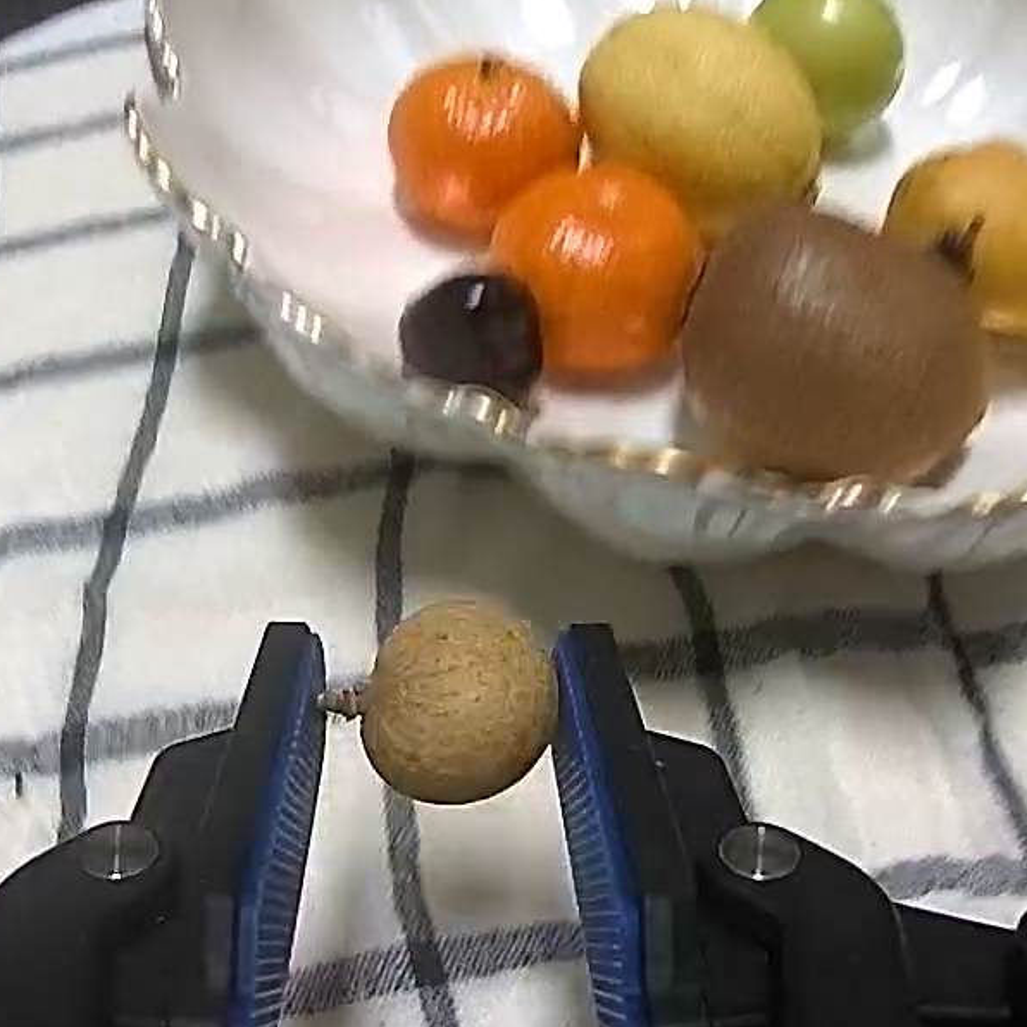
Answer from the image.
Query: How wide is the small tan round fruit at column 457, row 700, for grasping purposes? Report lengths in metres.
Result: Close to 0.024 metres.
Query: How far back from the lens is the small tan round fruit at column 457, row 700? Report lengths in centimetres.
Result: Depth: 11.2 centimetres.
